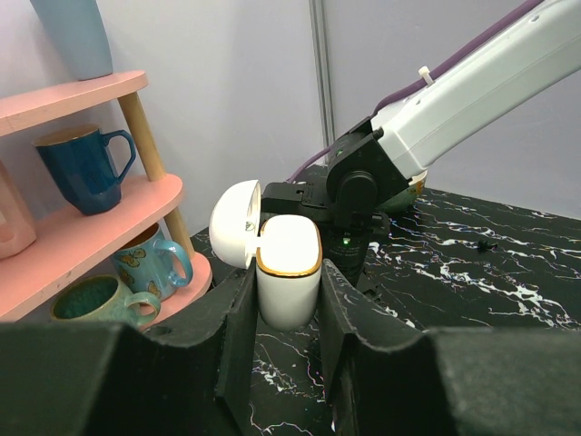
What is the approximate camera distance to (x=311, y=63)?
3.039 ft

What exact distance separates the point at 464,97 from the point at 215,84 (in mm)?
576

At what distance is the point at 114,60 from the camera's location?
581mm

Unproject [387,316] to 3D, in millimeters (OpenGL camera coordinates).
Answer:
(23, -23, -87)

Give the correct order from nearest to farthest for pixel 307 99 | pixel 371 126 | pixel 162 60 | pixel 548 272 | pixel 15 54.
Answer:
pixel 371 126 < pixel 15 54 < pixel 548 272 < pixel 162 60 < pixel 307 99

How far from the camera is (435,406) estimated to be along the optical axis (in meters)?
0.04

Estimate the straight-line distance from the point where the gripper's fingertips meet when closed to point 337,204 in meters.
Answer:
0.18

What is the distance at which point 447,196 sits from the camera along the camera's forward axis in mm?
780

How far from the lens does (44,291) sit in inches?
14.63

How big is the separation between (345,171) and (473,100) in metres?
0.11

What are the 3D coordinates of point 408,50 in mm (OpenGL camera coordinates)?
(258, 379, -779)

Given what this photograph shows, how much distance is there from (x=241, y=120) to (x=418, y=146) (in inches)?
22.99

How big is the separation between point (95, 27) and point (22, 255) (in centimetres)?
32.1

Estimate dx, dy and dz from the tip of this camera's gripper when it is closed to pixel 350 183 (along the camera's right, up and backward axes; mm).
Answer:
(53, 52, -156)

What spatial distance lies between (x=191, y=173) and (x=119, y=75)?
28.3 centimetres

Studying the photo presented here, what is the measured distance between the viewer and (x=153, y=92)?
0.64m

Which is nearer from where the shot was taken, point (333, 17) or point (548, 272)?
point (548, 272)

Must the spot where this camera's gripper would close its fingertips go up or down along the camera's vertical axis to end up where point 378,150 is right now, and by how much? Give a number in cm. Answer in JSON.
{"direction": "up", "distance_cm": 7.9}

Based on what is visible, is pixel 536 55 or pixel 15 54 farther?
pixel 15 54

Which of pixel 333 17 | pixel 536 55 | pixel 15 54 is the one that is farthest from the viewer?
pixel 333 17

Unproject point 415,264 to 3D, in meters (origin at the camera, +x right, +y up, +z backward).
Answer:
(0.212, -0.074, -0.606)

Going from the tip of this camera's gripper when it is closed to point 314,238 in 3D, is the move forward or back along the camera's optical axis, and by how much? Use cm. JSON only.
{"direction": "back", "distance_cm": 1.9}

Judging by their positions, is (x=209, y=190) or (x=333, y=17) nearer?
(x=209, y=190)

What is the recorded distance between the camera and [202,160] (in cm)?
76.4

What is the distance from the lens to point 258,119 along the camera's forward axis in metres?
0.85

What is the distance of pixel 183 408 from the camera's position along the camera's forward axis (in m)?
0.05

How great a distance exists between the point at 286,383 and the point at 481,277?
0.35 m
